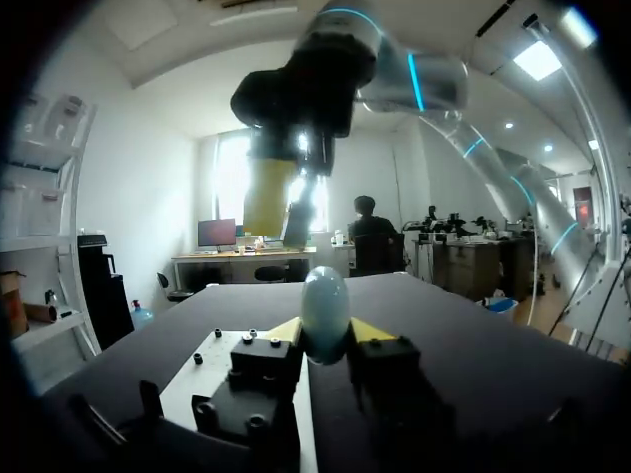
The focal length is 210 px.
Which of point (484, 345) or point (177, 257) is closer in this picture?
point (484, 345)

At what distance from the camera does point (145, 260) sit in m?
1.63

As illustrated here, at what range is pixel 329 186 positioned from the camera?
2.83m

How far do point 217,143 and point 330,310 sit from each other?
346.1 centimetres

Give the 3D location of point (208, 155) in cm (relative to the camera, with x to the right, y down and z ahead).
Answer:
(-167.5, -126.3, 280.6)

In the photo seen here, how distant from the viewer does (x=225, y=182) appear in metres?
2.85

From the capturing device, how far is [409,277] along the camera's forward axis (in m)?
0.60

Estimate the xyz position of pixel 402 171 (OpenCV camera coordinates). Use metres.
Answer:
(1.256, -0.953, 2.775)

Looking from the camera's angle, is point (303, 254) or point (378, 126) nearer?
point (303, 254)

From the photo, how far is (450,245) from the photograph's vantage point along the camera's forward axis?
1.54 meters

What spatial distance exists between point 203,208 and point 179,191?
54.1 centimetres

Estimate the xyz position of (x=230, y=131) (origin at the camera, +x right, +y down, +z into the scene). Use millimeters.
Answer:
(-1338, -1637, 2803)

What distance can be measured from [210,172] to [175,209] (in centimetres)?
86.9

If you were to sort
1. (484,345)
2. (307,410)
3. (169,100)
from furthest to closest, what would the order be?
(169,100), (484,345), (307,410)

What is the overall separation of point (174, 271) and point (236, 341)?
2470 millimetres

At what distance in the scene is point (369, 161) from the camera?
2.81 meters

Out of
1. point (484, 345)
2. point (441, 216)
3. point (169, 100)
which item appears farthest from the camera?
point (441, 216)

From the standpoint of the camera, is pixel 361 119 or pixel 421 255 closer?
pixel 421 255

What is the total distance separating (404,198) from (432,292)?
8.704ft

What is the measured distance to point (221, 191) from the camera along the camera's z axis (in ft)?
9.37

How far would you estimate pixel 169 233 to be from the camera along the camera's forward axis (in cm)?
209.2

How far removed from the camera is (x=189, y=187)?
8.433 feet

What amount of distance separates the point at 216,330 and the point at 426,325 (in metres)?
0.34
